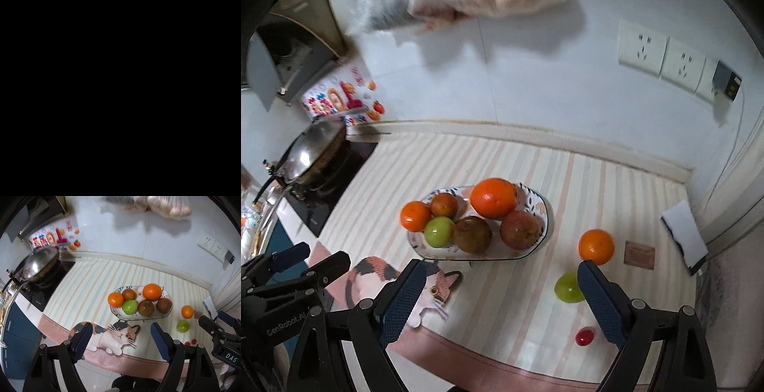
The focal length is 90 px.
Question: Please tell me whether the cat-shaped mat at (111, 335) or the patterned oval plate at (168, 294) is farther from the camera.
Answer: the patterned oval plate

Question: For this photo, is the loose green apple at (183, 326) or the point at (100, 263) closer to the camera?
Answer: the loose green apple at (183, 326)

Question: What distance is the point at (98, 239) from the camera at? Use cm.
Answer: about 45.9 cm

